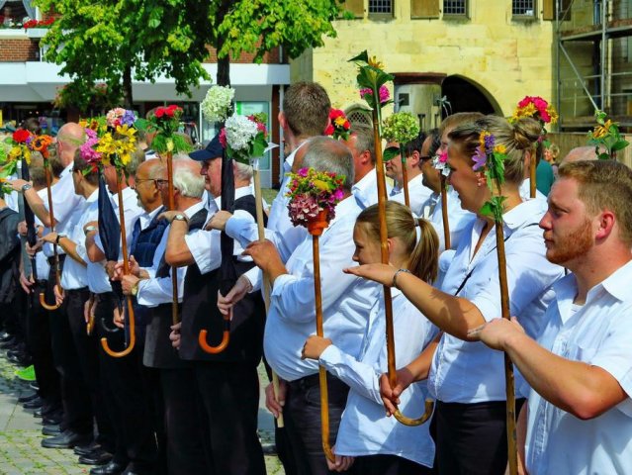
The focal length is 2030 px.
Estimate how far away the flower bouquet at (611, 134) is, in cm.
1063.9
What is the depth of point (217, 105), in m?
10.625
